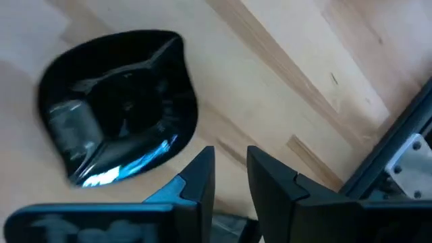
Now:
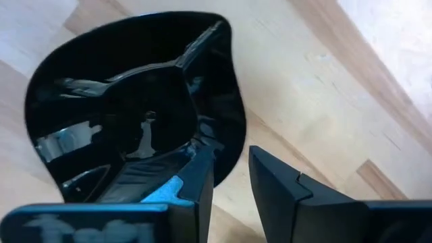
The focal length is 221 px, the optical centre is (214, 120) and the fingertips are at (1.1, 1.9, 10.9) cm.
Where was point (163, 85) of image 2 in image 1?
[136, 79]
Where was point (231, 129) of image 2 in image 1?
[186, 109]
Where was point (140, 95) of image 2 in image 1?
[119, 87]
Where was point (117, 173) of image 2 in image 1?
[100, 148]
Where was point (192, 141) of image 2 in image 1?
[159, 122]
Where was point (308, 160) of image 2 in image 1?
[249, 136]
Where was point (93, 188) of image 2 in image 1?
[83, 161]
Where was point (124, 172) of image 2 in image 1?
[106, 148]
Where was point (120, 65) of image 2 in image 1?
[105, 66]
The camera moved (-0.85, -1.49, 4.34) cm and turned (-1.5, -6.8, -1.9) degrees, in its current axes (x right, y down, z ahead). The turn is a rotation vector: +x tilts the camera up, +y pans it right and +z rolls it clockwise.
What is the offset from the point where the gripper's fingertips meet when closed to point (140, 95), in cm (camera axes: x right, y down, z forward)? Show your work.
Same point in image 1: (119, 87)
Lens distortion: small
Without the rotation = (119, 87) rotated by (1.5, 6.8, 1.9) degrees = (150, 80)
Shift in y = 80 - 95 = -15 px
Pixels from centre = 80 - 120 = -40 px
Depth = (focal length * move down - pixels from centre * move ahead) / shift = (221 * (-1.49) - (-40) * 4.34) / (-15) = (-329.29 - (-173.6)) / (-15) = -155.69 / (-15) = 10.4 cm
Right of the camera = (x - centre x) * depth / focal length = (140 - 214) * 10.4 / 221 = -3.5 cm
Down from the camera = (y - centre y) * depth / focal length = (95 - 120) * 10.4 / 221 = -1.2 cm
From the fingertips = (right, down, depth) - fingertips = (-3.5, -1.2, 10.4) - (1.1, 1.9, 10.9) = (-4.6, -3.1, -0.5) cm
Between the fingers? no
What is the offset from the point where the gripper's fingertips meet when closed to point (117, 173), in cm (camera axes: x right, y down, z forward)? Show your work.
Same point in image 1: (100, 148)
Lens distortion: small
Without the rotation = (100, 148) rotated by (1.5, 6.8, 1.9) degrees = (131, 138)
Shift in y = 138 - 173 = -35 px
Pixels from centre = 138 - 120 = 18 px
Depth = (focal length * move down - pixels from centre * move ahead) / shift = (221 * (-1.49) - 18 * 4.34) / (-35) = (-329.29 - 78.12) / (-35) = -407.41 / (-35) = 11.6 cm
Right of the camera = (x - centre x) * depth / focal length = (117 - 214) * 11.6 / 221 = -5.1 cm
Down from the camera = (y - centre y) * depth / focal length = (173 - 120) * 11.6 / 221 = 2.8 cm
From the fingertips = (right, down, depth) - fingertips = (-5.1, 2.8, 11.6) - (1.1, 1.9, 10.9) = (-6.2, 0.9, 0.7) cm
Between the fingers? no
